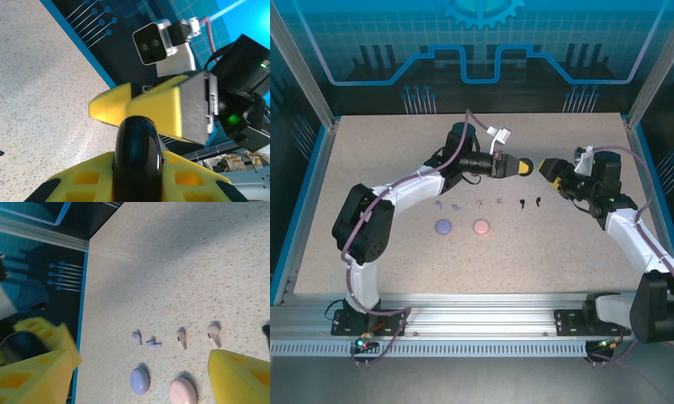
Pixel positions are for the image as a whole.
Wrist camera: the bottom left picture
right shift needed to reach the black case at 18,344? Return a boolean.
false
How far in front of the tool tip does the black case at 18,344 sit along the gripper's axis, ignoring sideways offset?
0.011m
